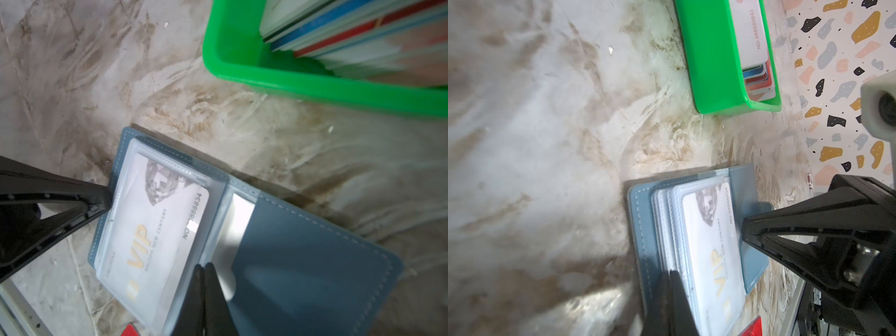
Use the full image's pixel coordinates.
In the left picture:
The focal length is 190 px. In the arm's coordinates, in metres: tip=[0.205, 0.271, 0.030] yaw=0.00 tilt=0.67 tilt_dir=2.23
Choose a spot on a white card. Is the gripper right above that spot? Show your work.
White card: at (161, 221)
Where the gripper would land: (217, 261)
Error right in the image: about -0.026 m
Error up in the image: about 0.022 m
Image right, in the arm's axes = (cos(yaw), sin(yaw)) = (cos(0.00), sin(0.00)) = (1.000, 0.000)
Image up, in the arm's axes = (-sin(yaw), cos(yaw)) = (0.000, 1.000)
Move = error right * image right + error up * image up = -0.026 * (1.000, 0.000) + 0.022 * (0.000, 1.000) = (-0.026, 0.022) m
Target = tip + move = (0.205, 0.271) + (-0.026, 0.022) = (0.179, 0.293) m
Length of the move = sqrt((-0.026)^2 + 0.022^2) = 0.034 m
Lined up (within 0.02 m)? 0.034 >= 0.02, so no
